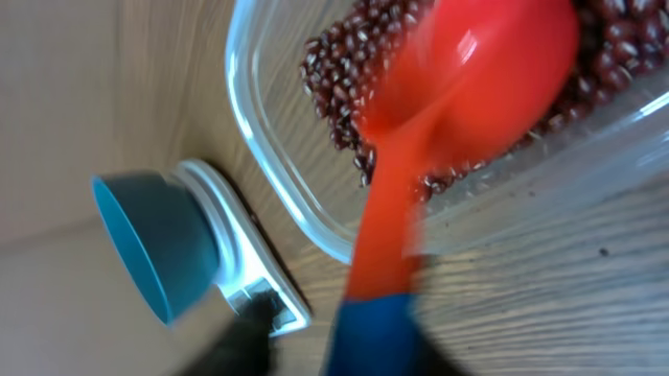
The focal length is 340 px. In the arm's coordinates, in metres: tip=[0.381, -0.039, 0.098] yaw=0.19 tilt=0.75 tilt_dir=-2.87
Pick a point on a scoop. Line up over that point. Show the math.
Scoop: at (470, 87)
Spot straight below the gripper: (484, 182)
Gap right in the image: about 0.008 m, ignoring height (the point only appears left of the landing spot because of the viewpoint)
Gap up in the image: about 0.056 m
Image right, in the arm's axes = (cos(yaw), sin(yaw)) = (cos(0.19), sin(0.19)) = (0.982, 0.189)
Image up, in the arm's axes = (-sin(yaw), cos(yaw)) = (-0.189, 0.982)
Move = gap right * image right + gap up * image up = 0.008 * (0.982, 0.189) + 0.056 * (-0.189, 0.982) = (-0.003, 0.057) m
Target = tip + move = (0.381, -0.039) + (-0.003, 0.057) = (0.378, 0.018) m
Length of the move = sqrt((-0.003)^2 + 0.057^2) = 0.057 m
Lined up already (within 0.02 m)? 0.057 >= 0.02, so no
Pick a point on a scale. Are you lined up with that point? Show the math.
Scale: at (252, 276)
Spot straight below the gripper: (484, 182)
Gap right in the image: about -0.195 m
Gap up in the image: about -0.170 m
Image right, in the arm's axes = (cos(yaw), sin(yaw)) = (cos(0.19), sin(0.19)) = (0.982, 0.189)
Image up, in the arm's axes = (-sin(yaw), cos(yaw)) = (-0.189, 0.982)
Move = gap right * image right + gap up * image up = -0.195 * (0.982, 0.189) + (-0.170) * (-0.189, 0.982) = (-0.159, -0.204) m
Target = tip + move = (0.381, -0.039) + (-0.159, -0.204) = (0.222, -0.243) m
Length of the move = sqrt((-0.159)^2 + (-0.204)^2) = 0.259 m
Lined up (within 0.02 m)? 0.259 >= 0.02, so no
